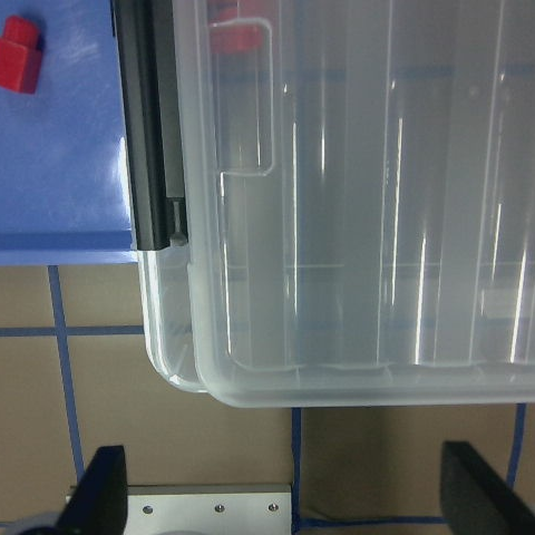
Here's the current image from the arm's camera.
In the camera image, which side of the lid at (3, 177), right or left, is the one nearer the gripper?
a) left b) right
b) right
Suppose the red block at (12, 58) gets nudged to the left in the picture; would it end up more centred?
a) no b) yes
a) no
